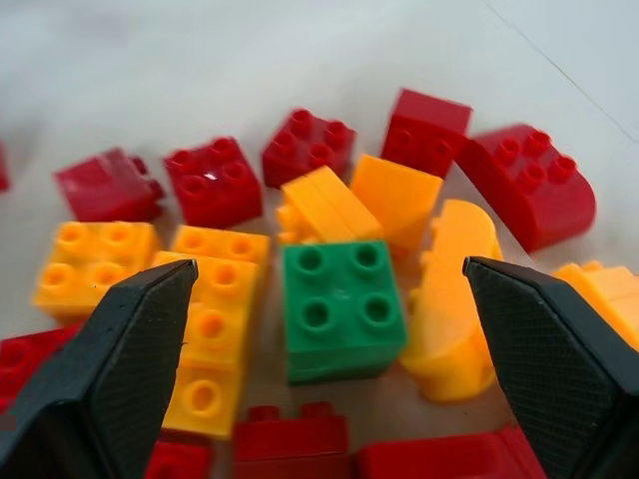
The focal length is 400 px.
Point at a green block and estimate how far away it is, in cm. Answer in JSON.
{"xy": [342, 306], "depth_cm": 10.3}
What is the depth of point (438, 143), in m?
0.157
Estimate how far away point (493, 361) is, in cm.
9.0
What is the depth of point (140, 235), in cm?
13.2
